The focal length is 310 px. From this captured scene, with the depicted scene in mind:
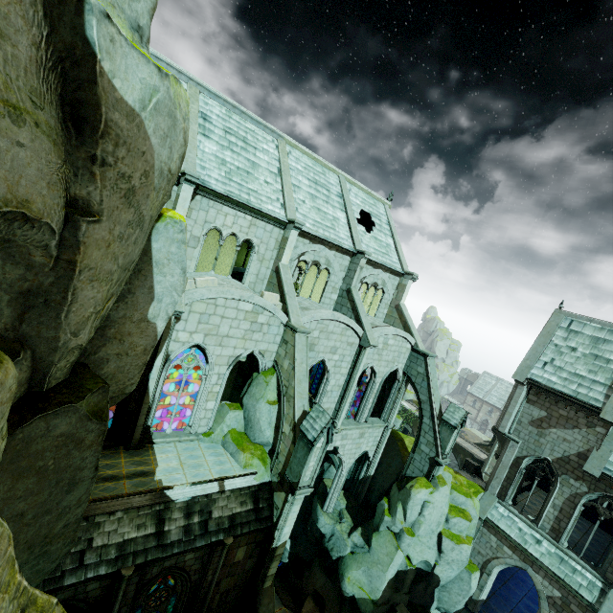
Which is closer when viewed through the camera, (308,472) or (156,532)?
(156,532)

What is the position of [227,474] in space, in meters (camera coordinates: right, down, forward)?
(-3.40, 7.23, 13.18)

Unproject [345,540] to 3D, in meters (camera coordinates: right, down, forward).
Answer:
(2.66, 16.08, 21.05)

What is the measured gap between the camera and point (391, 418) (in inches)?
920

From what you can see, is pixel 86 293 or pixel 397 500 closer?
pixel 86 293

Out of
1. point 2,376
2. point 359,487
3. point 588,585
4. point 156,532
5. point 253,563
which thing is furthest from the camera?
point 359,487

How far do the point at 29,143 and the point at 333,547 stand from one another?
26.5m

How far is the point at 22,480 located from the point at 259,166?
17.4 m

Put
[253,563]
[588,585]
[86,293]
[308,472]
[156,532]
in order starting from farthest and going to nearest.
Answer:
1. [588,585]
2. [253,563]
3. [308,472]
4. [156,532]
5. [86,293]

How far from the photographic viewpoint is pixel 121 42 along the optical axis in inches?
187

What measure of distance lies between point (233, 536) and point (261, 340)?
8.19m

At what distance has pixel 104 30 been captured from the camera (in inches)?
176

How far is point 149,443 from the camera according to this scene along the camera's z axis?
13.3 meters

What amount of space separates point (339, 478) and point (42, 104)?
24.5m

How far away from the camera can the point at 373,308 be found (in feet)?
87.9

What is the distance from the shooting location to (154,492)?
11.3 meters

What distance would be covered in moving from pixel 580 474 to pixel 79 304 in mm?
26611

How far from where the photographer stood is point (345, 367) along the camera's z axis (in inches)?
766

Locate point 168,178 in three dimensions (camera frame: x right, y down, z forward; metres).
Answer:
(-3.06, -2.83, 6.78)

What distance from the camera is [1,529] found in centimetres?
218

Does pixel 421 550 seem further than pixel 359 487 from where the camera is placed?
No

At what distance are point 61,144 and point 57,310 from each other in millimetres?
2658

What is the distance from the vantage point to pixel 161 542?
35.9ft
